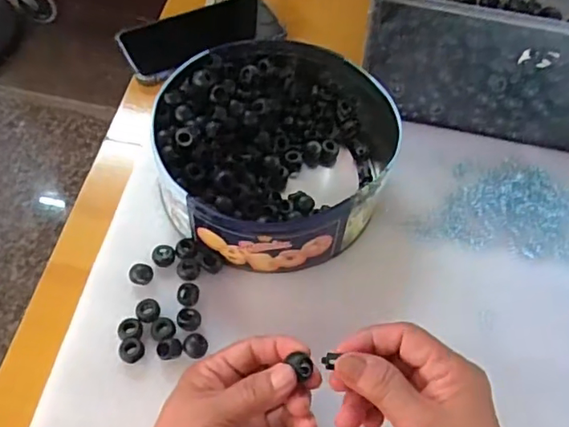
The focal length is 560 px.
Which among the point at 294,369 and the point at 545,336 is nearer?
the point at 294,369

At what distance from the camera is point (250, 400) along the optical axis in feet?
1.066

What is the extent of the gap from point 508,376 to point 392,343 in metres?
0.165

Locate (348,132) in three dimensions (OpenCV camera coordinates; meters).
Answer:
(0.058, -0.073, 0.509)

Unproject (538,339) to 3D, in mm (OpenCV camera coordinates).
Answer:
(199, 99, 445)

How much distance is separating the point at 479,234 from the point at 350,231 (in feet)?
0.396

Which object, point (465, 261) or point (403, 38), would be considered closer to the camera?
point (465, 261)

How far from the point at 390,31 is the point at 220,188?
241 mm

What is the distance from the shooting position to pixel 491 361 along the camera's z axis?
1.431 feet

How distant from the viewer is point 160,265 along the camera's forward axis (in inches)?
17.06

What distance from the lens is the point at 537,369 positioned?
17.18 inches

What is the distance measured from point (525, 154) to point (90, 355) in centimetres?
42.0

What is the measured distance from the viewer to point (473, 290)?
0.455m

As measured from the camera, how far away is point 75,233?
0.457 m

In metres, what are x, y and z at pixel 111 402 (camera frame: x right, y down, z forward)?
(-0.120, 0.131, 0.380)

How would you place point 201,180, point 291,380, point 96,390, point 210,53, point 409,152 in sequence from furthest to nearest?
point 409,152, point 210,53, point 201,180, point 96,390, point 291,380

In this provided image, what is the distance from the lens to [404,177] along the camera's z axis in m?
0.503

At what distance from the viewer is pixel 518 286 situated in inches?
18.04

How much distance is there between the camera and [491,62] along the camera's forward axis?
0.508 meters

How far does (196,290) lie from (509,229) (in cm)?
26.7

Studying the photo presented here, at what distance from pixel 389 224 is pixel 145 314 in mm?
213

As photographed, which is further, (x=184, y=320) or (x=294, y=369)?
(x=184, y=320)

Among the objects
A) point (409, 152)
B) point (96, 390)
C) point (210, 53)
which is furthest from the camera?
point (409, 152)
